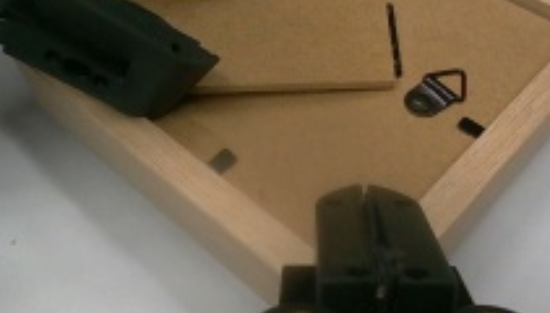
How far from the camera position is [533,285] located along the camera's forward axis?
0.138 m

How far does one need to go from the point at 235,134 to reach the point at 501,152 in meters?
0.062

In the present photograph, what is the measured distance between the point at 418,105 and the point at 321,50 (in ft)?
0.095

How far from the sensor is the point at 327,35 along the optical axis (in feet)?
0.505

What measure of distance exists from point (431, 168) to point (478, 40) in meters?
0.047

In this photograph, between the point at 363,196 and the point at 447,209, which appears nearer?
the point at 363,196

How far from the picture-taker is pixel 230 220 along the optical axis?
11.9 cm

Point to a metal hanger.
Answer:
(439, 92)

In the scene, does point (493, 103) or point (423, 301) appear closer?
point (423, 301)

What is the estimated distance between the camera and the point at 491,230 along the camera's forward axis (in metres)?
0.148

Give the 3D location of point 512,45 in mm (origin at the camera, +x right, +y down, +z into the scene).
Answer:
(64, -30, 153)

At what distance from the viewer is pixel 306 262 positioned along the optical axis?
0.100 metres

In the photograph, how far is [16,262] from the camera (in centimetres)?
15.1

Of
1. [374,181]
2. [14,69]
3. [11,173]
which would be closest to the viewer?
[374,181]

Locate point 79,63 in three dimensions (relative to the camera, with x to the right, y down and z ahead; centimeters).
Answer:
(-4.2, -2.0, 12.7)

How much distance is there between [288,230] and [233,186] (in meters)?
0.026

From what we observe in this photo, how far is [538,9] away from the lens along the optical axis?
160mm

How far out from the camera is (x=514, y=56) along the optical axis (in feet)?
0.495
